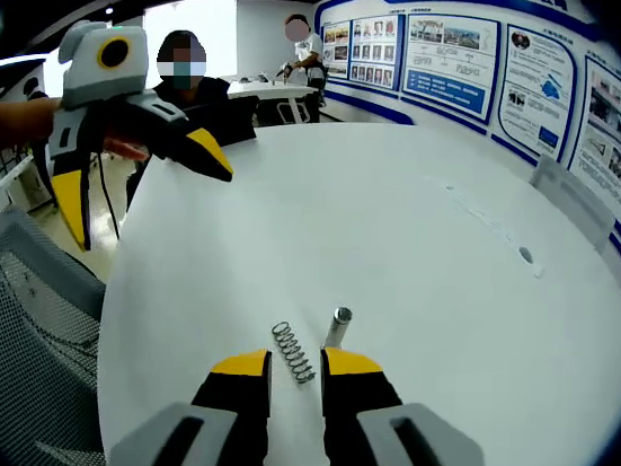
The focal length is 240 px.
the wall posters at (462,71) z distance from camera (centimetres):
151.9
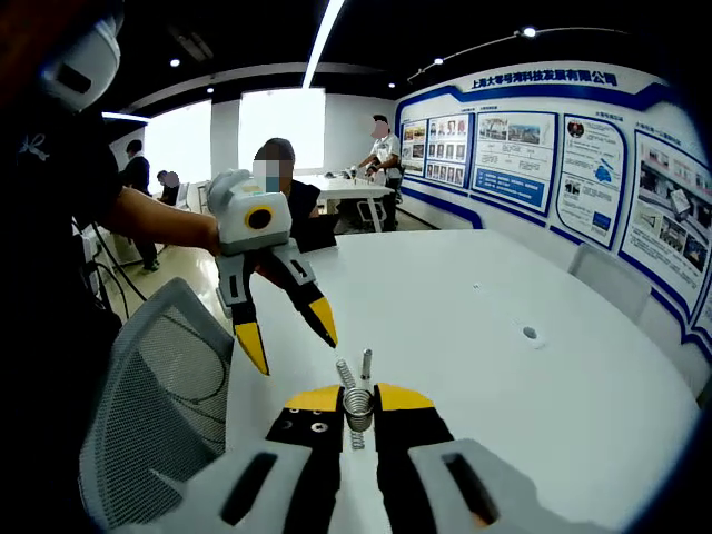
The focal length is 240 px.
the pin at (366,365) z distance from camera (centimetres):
32.4
